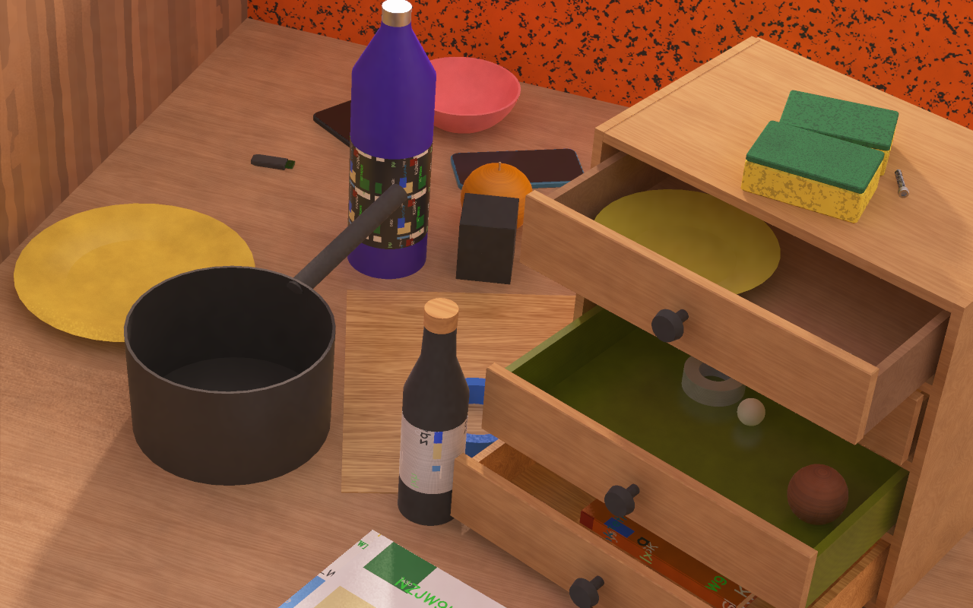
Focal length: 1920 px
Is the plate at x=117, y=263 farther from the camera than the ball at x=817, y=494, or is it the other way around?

plate

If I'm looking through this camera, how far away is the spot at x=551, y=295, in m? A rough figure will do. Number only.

2.1

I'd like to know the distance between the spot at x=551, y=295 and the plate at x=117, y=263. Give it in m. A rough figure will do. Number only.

0.5

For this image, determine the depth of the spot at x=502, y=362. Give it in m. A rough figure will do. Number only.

2.0

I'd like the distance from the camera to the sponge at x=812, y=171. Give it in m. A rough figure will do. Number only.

1.6

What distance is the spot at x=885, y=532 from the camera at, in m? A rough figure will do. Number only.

1.7

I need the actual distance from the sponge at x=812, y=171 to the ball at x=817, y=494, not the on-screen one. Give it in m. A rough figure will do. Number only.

0.3

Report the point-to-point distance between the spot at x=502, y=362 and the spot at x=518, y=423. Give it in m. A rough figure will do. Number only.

0.3

